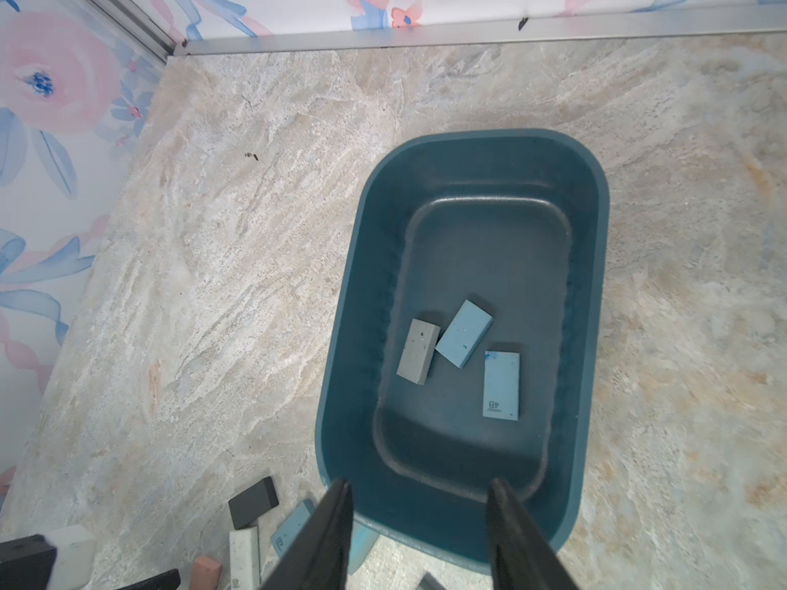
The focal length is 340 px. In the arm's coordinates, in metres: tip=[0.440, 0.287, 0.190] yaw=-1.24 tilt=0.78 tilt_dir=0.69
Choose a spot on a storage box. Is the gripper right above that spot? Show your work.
Storage box: at (587, 337)
Spot straight below the gripper: (499, 438)
Offset right in the image ≈ 0.058 m
Offset up in the image ≈ 0.055 m
Image right, in the arm's axes = (cos(yaw), sin(yaw)) = (cos(-1.24), sin(-1.24)) = (0.325, -0.946)
Image up, in the arm's axes = (-sin(yaw), cos(yaw)) = (0.946, 0.325)
Move = offset right × image right + offset up × image up = 0.058 × (0.325, -0.946) + 0.055 × (0.946, 0.325) = (0.071, -0.037) m
Target = tip + move = (0.440, 0.287) + (0.071, -0.037) = (0.511, 0.250) m
Length of the move = √(0.071² + (-0.037)²) = 0.080 m
Lined up (within 0.02 m)? 0.080 ≥ 0.02, so no
